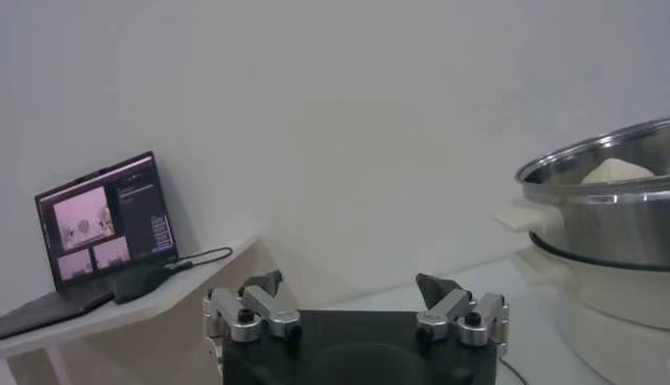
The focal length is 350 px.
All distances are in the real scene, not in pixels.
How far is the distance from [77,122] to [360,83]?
0.711 m

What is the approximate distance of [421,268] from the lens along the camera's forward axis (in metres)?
0.731

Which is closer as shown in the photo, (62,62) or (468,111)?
(468,111)

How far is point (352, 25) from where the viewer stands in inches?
28.05

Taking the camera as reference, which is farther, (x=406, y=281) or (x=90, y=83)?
(x=90, y=83)

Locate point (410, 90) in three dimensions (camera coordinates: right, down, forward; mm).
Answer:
(155, -219, 703)

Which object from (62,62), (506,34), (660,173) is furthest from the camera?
(62,62)

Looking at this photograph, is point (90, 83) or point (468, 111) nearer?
point (468, 111)

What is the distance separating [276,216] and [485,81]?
20.29 inches

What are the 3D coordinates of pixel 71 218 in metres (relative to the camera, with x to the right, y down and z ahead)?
(-0.653, 0.049, 0.847)

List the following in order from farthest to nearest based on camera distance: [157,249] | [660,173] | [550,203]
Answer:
[157,249], [660,173], [550,203]

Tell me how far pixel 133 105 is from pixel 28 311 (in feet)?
1.609

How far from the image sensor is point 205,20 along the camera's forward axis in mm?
771

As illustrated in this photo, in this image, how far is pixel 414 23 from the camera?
2.264ft

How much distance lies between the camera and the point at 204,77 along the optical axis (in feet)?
2.569

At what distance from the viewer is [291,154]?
761 mm

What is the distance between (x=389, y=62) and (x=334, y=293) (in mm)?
507

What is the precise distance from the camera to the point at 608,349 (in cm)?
32.2

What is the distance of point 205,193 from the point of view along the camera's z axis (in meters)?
0.806

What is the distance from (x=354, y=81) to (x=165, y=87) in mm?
444

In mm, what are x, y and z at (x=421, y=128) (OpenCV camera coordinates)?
(177, -143, 707)

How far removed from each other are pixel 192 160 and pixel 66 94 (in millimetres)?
381

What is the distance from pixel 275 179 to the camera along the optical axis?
772mm
